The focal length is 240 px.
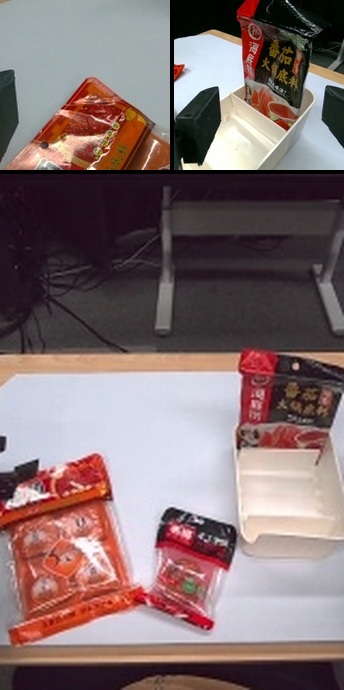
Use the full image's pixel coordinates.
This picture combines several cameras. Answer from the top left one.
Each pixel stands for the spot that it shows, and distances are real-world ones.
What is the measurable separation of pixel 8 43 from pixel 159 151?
9.04 inches

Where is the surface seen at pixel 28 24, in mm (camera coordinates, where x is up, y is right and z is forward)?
(87, -82, 349)

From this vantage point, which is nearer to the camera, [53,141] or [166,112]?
[53,141]

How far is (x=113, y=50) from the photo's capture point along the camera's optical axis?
33.1 cm

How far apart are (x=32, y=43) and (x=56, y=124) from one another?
0.451 ft

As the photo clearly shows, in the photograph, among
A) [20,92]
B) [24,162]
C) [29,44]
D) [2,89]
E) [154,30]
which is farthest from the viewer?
[154,30]

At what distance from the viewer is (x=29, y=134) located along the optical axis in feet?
0.765

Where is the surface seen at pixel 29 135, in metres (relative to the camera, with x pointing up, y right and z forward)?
(-0.050, -0.055, 0.233)

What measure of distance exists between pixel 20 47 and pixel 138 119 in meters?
0.178

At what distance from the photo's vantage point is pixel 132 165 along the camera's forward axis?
8.11 inches

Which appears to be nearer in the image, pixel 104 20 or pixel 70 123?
pixel 70 123

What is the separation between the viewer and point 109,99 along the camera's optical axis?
25.8cm

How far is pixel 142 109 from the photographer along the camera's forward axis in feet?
0.878

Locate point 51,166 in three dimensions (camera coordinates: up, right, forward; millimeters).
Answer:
(-71, -29, 205)

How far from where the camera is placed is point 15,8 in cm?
37.4

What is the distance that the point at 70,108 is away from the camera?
0.806 feet

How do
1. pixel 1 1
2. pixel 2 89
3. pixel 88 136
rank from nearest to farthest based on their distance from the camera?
pixel 2 89 → pixel 88 136 → pixel 1 1

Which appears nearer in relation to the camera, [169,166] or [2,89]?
[2,89]

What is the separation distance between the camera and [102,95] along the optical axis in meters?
0.259

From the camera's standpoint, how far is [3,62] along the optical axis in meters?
0.294

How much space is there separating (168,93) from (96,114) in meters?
0.100

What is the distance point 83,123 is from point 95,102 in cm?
2.9

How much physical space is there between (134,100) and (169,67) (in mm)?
81
